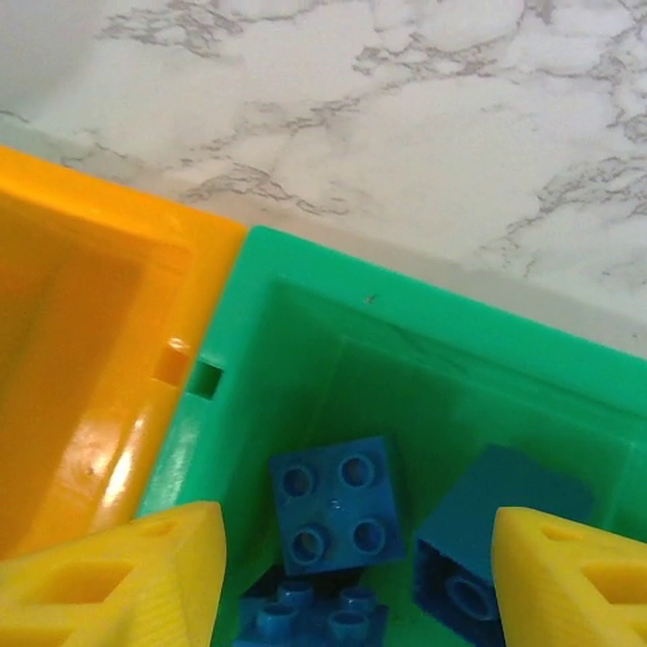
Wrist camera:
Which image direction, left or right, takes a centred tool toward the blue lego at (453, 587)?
right
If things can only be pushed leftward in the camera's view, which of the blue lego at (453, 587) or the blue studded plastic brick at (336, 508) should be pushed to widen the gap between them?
the blue studded plastic brick
